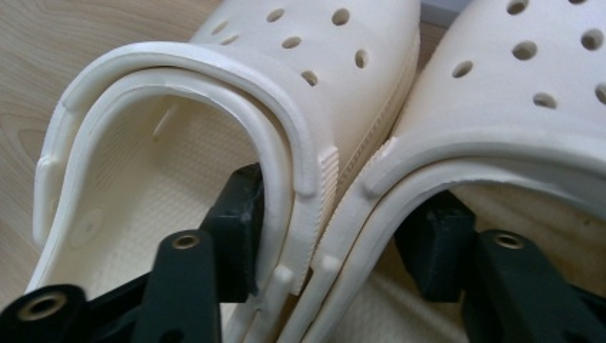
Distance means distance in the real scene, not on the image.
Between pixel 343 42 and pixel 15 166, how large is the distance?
232 mm

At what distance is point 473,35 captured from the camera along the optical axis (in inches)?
3.67

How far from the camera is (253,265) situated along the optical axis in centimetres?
7.7

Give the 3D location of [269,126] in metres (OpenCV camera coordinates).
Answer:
(-0.008, -0.011, 0.078)

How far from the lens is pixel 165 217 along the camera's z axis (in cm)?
16.9

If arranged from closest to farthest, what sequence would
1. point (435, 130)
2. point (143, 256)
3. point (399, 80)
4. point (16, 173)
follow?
point (435, 130) → point (399, 80) → point (143, 256) → point (16, 173)

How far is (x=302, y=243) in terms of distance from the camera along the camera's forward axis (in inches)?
3.13

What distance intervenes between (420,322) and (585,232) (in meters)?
0.082

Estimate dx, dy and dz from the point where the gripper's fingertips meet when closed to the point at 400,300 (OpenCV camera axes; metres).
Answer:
(0.035, 0.048, 0.024)

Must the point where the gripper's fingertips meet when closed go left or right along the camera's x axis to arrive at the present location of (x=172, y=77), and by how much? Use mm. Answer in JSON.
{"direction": "left", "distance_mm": 45}

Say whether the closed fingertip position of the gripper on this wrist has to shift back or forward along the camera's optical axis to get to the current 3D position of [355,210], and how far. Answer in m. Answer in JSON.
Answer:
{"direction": "back", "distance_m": 0.035}

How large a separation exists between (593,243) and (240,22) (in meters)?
0.171

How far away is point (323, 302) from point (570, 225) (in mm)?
124

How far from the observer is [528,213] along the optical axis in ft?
0.463

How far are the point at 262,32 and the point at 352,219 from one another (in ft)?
0.212

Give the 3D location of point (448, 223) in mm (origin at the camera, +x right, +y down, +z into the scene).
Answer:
(33, 12, 70)

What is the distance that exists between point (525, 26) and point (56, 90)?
0.913 feet

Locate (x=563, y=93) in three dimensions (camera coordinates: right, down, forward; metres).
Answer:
(0.068, -0.020, 0.080)

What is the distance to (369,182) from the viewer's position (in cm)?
6.6

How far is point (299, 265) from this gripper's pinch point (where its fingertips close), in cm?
3.8

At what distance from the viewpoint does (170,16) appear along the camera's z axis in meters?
0.235

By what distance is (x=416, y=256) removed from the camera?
0.262ft

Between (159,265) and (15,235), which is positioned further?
(15,235)

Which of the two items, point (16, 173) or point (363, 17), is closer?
point (363, 17)

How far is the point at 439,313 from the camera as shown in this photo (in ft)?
0.432

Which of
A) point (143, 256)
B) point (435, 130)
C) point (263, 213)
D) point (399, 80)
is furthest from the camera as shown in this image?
point (143, 256)
